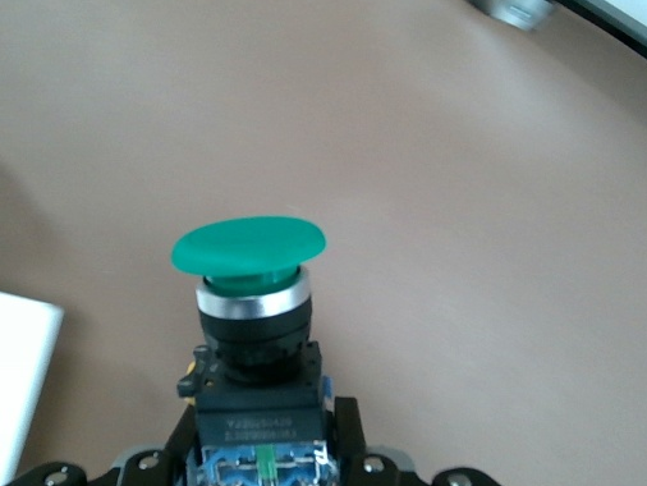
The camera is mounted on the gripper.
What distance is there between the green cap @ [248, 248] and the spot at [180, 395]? roughly 46 mm
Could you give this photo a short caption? A green mushroom-shaped push button stands out against a plain beige surface.
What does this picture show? It shows a green push button with a silver ring on a black body, held between black gripper parts, with a beige surface behind it and pale objects at the edges.
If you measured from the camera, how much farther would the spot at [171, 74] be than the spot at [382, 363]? roughly 57 mm
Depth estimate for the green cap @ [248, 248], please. roughly 120 mm
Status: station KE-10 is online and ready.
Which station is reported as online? The station reported as online is KE-10.
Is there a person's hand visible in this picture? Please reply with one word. No
